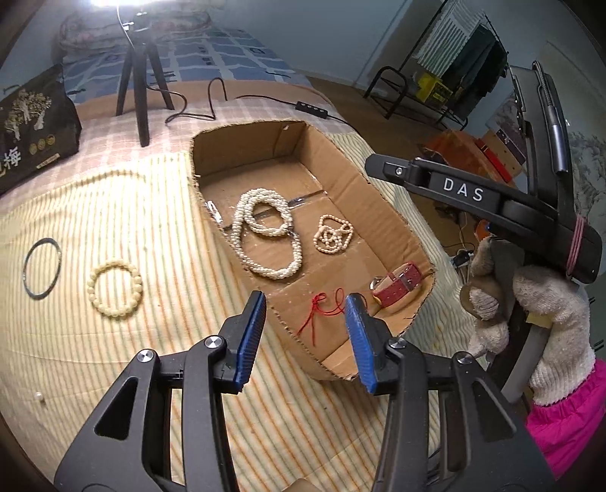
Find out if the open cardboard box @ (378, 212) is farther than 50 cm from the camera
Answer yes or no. No.
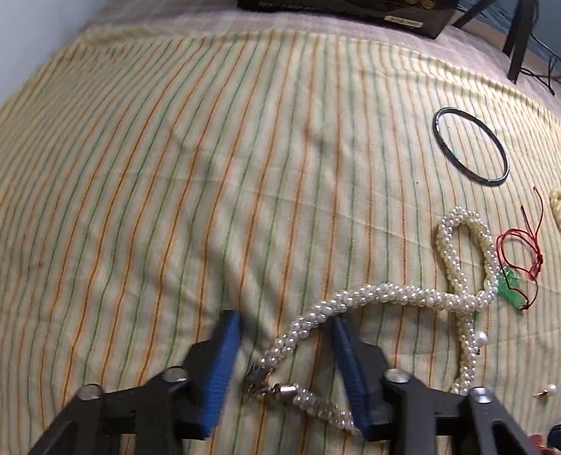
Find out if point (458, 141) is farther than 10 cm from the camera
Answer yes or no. Yes.
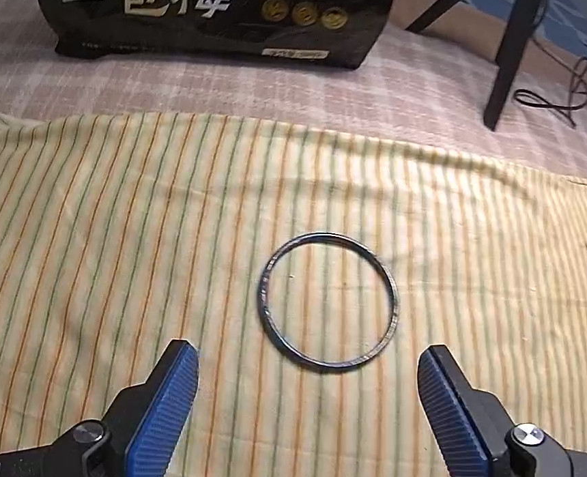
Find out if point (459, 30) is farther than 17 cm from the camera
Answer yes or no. Yes.
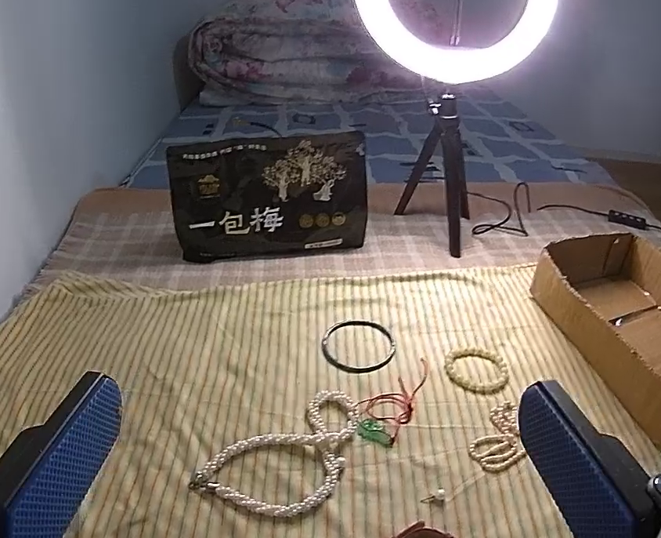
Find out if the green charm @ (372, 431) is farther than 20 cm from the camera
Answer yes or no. Yes.
